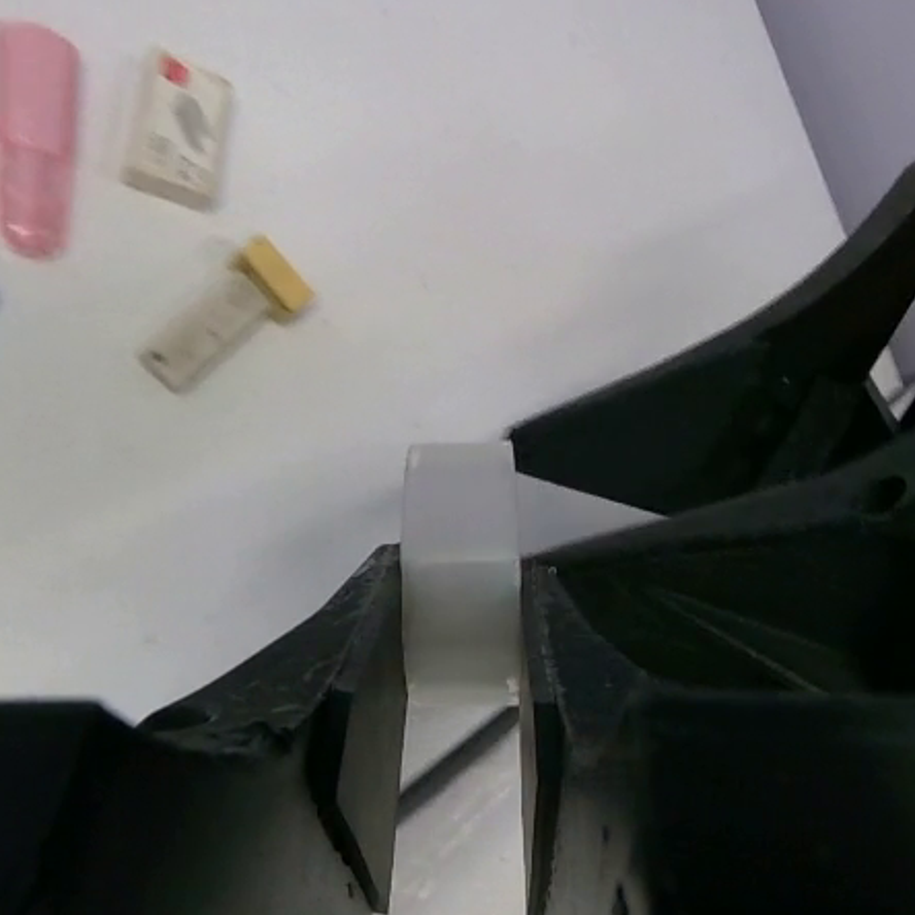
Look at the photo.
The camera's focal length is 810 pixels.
Operator: What's the minimum gripper opening that fits around the white block at <460, 487> in millimetres?
Robot: 19 mm
Operator: How far are the white block at <460, 487> and the pink glue stick at <34, 60> from each other in millimetres?
Robot: 270 mm
Operator: What's your best estimate of how long the white block at <460, 487> is in millimetres?
Robot: 47 mm
